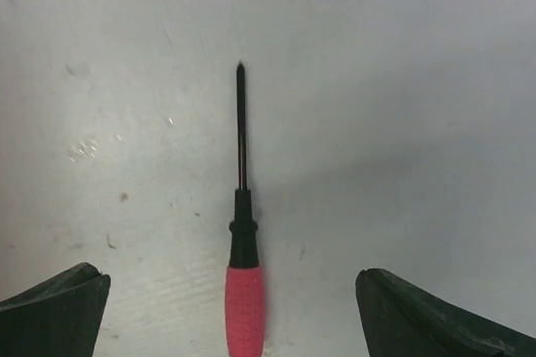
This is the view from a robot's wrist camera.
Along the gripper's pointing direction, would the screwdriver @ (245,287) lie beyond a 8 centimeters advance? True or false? False
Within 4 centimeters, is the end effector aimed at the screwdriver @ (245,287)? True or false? False
